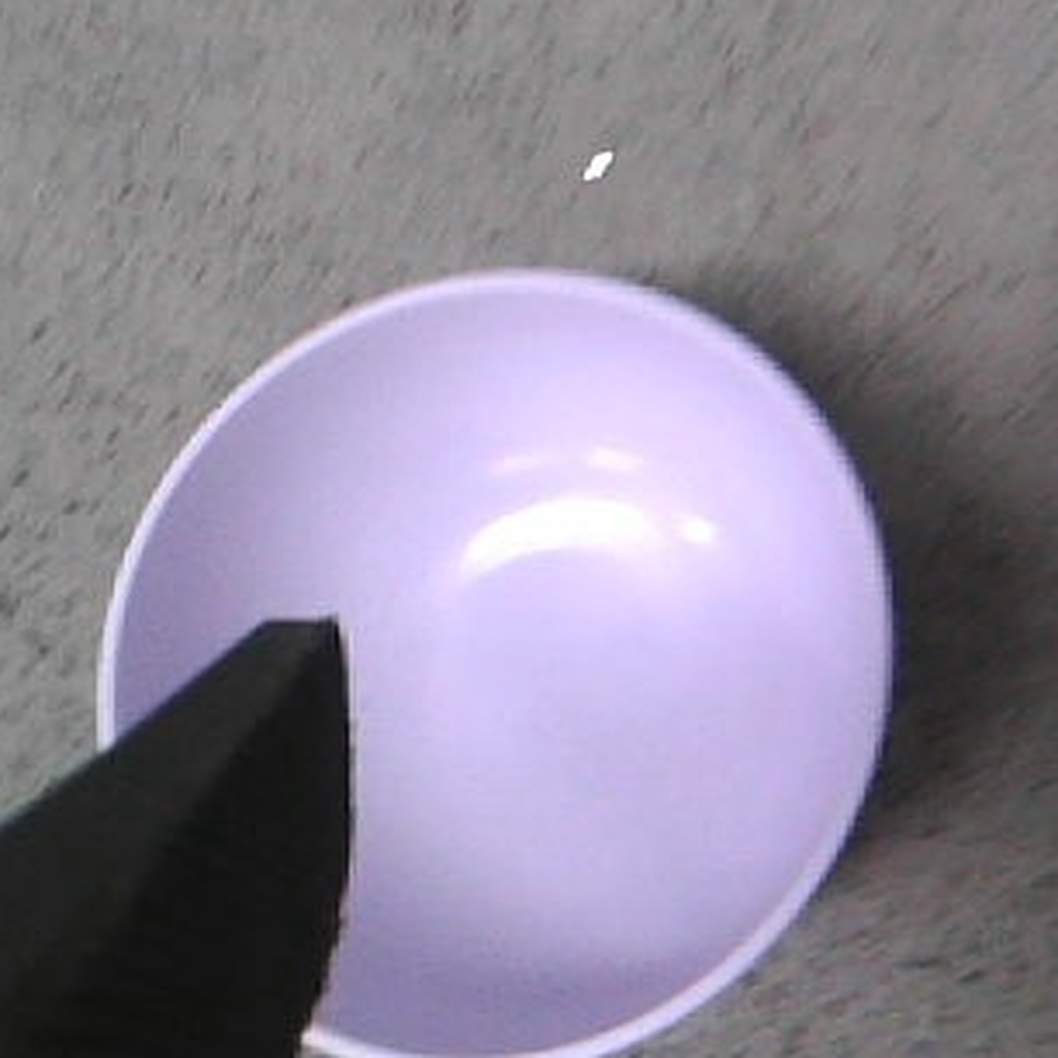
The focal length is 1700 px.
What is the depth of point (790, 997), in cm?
29.8
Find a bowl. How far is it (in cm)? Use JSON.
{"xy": [586, 534], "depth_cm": 32.3}
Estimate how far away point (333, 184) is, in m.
0.364
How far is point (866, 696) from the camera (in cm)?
28.0
